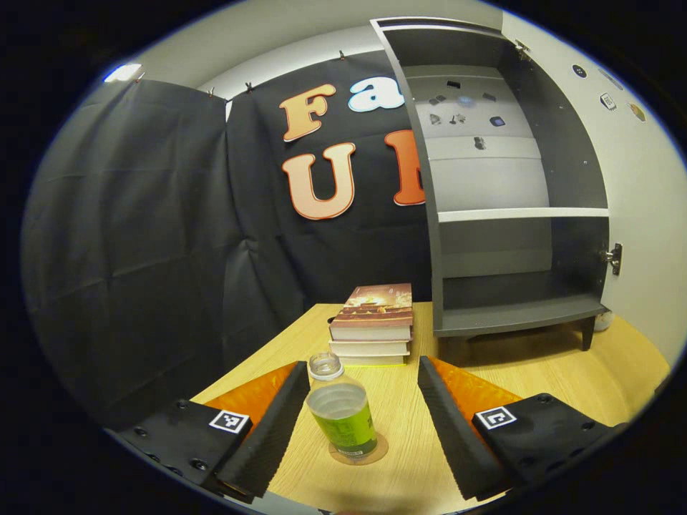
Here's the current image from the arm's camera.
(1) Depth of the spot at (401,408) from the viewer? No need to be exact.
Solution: 31 centimeters
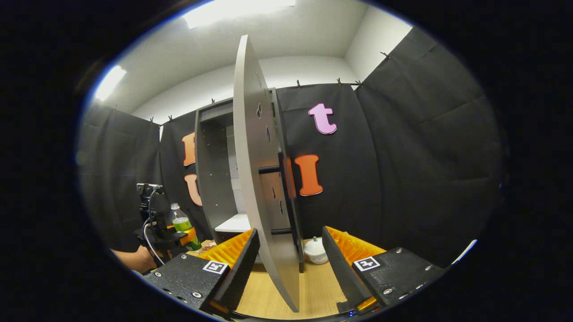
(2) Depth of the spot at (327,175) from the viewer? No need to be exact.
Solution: 87 centimeters
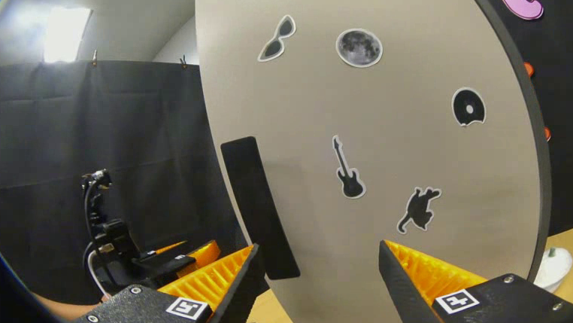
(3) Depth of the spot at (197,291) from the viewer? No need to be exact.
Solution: 9 centimeters
